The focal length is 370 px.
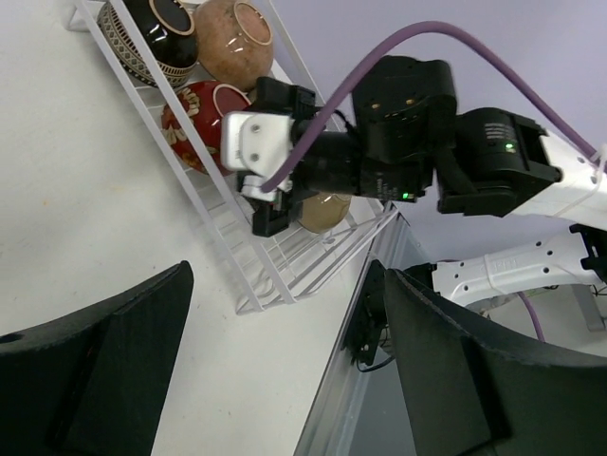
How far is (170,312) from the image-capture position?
0.13 metres

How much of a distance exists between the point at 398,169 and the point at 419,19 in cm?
44.8

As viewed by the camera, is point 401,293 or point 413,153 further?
point 413,153

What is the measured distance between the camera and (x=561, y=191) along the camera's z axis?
0.30 m

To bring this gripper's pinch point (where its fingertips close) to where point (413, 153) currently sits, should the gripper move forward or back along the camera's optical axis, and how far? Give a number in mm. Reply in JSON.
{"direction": "forward", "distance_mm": 127}

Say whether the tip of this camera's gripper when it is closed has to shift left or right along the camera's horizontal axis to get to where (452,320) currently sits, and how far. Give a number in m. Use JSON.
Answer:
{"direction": "right", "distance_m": 0.043}

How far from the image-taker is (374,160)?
11.62 inches

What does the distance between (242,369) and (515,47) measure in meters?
0.63

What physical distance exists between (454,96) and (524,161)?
0.08m

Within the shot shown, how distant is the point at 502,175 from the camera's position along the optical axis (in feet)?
0.88

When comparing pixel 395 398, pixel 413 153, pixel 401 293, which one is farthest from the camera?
pixel 395 398

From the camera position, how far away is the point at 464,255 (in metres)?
0.88

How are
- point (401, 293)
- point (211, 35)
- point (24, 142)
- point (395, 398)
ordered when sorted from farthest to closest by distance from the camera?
point (395, 398), point (211, 35), point (24, 142), point (401, 293)

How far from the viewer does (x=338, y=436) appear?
52.0 centimetres

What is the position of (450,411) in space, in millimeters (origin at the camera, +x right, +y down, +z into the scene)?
(34, 41, 84)

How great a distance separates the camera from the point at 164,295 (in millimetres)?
120

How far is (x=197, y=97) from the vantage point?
400 millimetres

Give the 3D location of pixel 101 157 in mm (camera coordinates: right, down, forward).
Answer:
(-220, -80, 404)

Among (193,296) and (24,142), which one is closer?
(24,142)

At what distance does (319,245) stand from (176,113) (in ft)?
1.07

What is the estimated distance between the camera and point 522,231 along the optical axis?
79.0 centimetres

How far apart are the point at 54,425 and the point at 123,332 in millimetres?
27

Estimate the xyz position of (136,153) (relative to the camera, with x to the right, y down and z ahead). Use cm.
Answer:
(-19.6, -9.1, 43.6)

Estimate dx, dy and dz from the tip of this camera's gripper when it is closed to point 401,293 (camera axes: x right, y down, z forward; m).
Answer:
(0.039, 0.003, -0.025)

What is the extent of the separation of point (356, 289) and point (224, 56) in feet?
1.40

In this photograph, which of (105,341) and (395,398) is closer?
(105,341)

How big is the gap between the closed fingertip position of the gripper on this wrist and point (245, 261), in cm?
36.0
